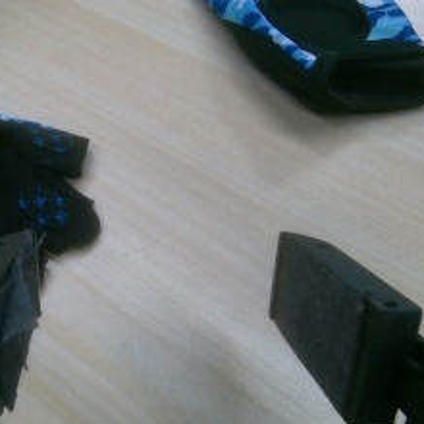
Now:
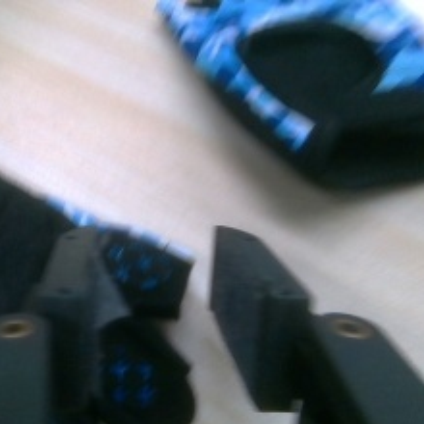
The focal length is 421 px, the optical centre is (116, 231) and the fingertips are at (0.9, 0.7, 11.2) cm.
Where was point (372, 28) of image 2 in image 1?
out of view
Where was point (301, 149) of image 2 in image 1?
[312, 68]
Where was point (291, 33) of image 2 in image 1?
out of view
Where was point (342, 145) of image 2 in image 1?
[340, 71]
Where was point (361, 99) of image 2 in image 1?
[355, 43]
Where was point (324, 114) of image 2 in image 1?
[327, 51]
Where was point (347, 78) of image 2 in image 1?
[343, 32]
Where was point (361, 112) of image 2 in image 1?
[355, 51]
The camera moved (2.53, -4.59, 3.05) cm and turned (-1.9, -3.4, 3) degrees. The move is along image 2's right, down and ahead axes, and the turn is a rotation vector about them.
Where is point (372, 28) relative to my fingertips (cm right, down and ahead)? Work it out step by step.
Match in image 1: out of view, so can't triangulate
Depth: about 15.2 cm
Right of the camera = (x - centre x) * depth / focal length = (372 - 116) * 15.2 / 421 = 9.2 cm
Down from the camera = (y - centre y) * depth / focal length = (28 - 231) * 15.2 / 421 = -7.3 cm
Offset = (right, down, depth) - fingertips = (9.2, -7.3, 15.2) - (0.9, 0.7, 11.2) = (8.3, -8.0, 4.0) cm
Between the fingers? no
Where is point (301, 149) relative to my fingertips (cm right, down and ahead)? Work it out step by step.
Match in image 1: (312, 68)
Lens distortion: small
Without the rotation = (312, 68) rotated by (1.9, 3.4, -3) degrees = (337, 35)
Shift in y = 35 - 149 = -114 px
Pixels from centre = 35 - 231 = -196 px
Depth = (focal length * move down - pixels from centre * move ahead) / shift = (421 * (-4.59) - (-196) * 3.05) / (-114) = (-1932.39 - (-597.8)) / (-114) = -1334.59 / (-114) = 11.7 cm
Right of the camera = (x - centre x) * depth / focal length = (301 - 116) * 11.7 / 421 = 5.1 cm
Down from the camera = (y - centre y) * depth / focal length = (149 - 231) * 11.7 / 421 = -2.3 cm
Offset = (right, down, depth) - fingertips = (5.1, -2.3, 11.7) - (0.9, 0.7, 11.2) = (4.2, -3.0, 0.5) cm
Between the fingers? no
